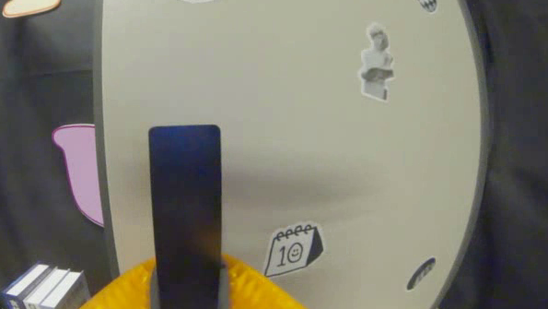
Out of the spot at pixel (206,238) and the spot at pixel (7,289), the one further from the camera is the spot at pixel (7,289).
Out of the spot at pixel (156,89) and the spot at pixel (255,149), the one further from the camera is the spot at pixel (255,149).
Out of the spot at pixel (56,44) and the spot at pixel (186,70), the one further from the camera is the spot at pixel (56,44).
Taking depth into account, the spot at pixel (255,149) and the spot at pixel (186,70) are 0.064m apart.
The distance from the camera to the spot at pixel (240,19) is 0.159m.
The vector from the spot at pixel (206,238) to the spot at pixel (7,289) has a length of 0.518m.
